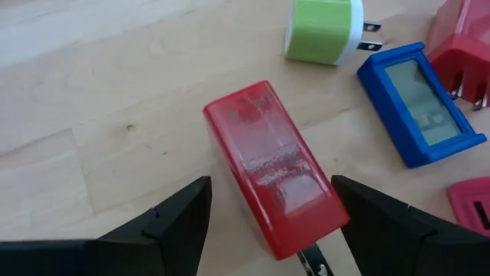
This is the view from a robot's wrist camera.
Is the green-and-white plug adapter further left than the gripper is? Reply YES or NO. NO
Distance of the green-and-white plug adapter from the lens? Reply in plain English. About 12.1 cm.
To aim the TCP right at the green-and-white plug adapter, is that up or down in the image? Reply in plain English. The answer is up.
